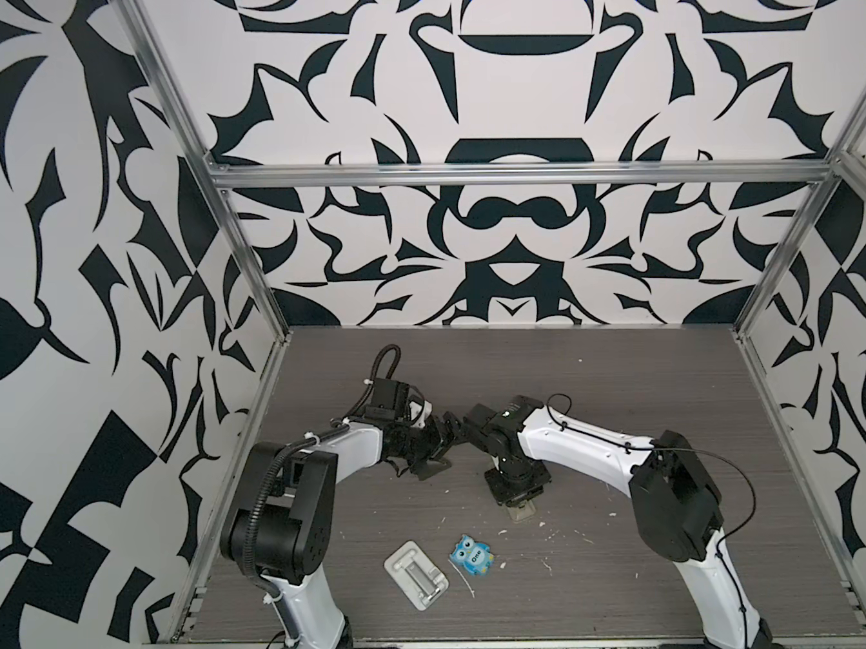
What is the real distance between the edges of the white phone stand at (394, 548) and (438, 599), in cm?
12.0
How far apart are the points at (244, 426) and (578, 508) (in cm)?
76.3
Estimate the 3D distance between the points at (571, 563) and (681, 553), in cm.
35.1
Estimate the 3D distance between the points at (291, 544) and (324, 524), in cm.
4.8
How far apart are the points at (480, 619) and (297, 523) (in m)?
0.436
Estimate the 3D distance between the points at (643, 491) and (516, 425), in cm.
20.3
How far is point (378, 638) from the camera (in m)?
0.789
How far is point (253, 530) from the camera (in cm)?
43.9
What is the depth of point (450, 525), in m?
0.908
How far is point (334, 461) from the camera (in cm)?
53.5
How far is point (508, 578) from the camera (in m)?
0.850
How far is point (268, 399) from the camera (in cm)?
112.7
